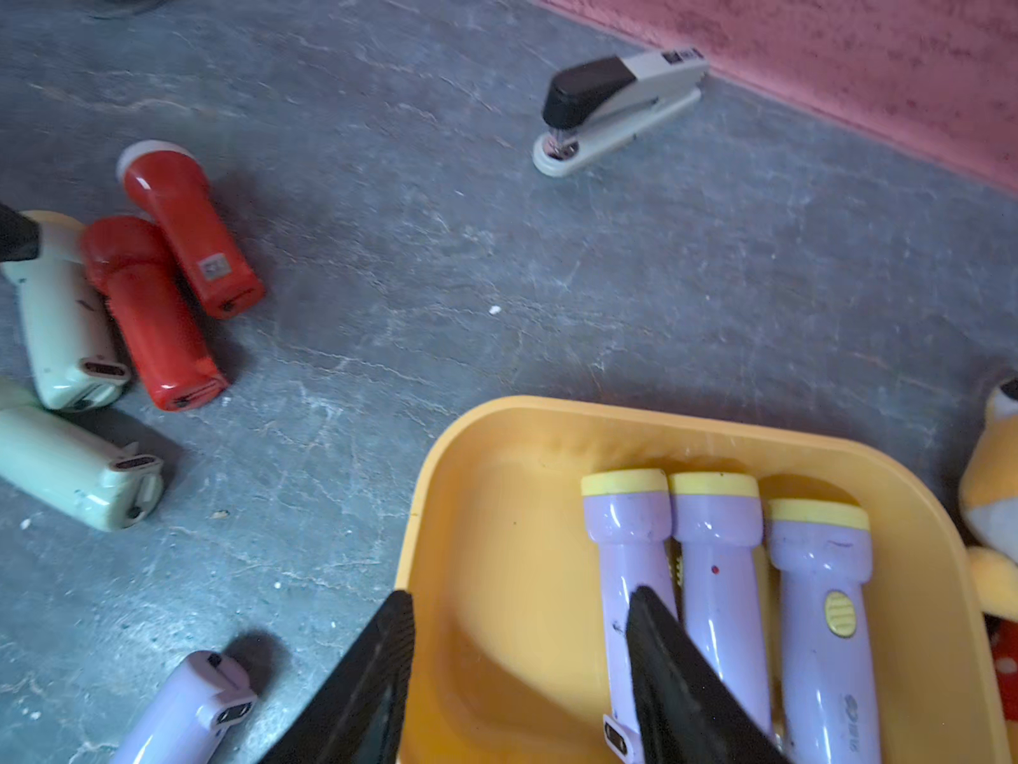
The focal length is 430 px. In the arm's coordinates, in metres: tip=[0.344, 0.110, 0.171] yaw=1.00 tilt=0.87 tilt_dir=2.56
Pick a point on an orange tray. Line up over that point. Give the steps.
Orange tray: at (506, 528)
Going straight down, the gripper lands at: (514, 592)
Offset right in the picture ≈ -0.004 m
Offset up in the picture ≈ 0.031 m
Picture right, in the arm's axes = (cos(yaw), sin(yaw)) = (cos(1.00), sin(1.00)) = (0.540, 0.841)
Picture up, in the arm's axes = (-sin(yaw), cos(yaw)) = (-0.841, 0.540)
Move = offset right · picture right + offset up · picture up = -0.004 · (0.540, 0.841) + 0.031 · (-0.841, 0.540) = (-0.028, 0.013) m
New position = tip + move = (0.344, 0.110) + (-0.028, 0.013) = (0.316, 0.123) m
Length of the move = √((-0.028)² + 0.013²) = 0.031 m
Lined up already (within 0.02 m)? 0.031 ≥ 0.02, so no
